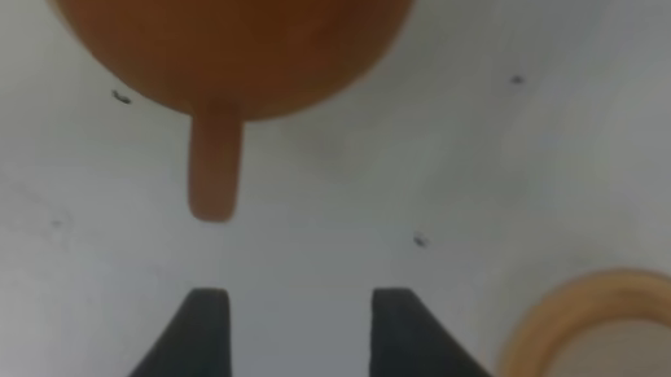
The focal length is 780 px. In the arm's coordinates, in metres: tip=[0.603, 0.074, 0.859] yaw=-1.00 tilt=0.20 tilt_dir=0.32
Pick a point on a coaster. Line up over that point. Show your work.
Coaster: at (539, 341)
Spot straight below the gripper: (275, 143)
Offset right in the image ≈ 0.083 m
Offset up in the image ≈ -0.065 m
Image right, in the arm's axes = (cos(yaw), sin(yaw)) = (cos(-1.00), sin(-1.00)) = (0.540, -0.841)
Image up, in the arm's axes = (-sin(yaw), cos(yaw)) = (0.841, 0.540)
Move = offset right · image right + offset up · image up = 0.083 · (0.540, -0.841) + (-0.065) · (0.841, 0.540) = (-0.010, -0.105) m
New position = tip + move = (0.603, 0.074) + (-0.010, -0.105) = (0.593, -0.031) m
Distance to move = √((-0.010)² + (-0.105)²) = 0.105 m
Lined up already (within 0.02 m)? 0.105 ≥ 0.02, so no
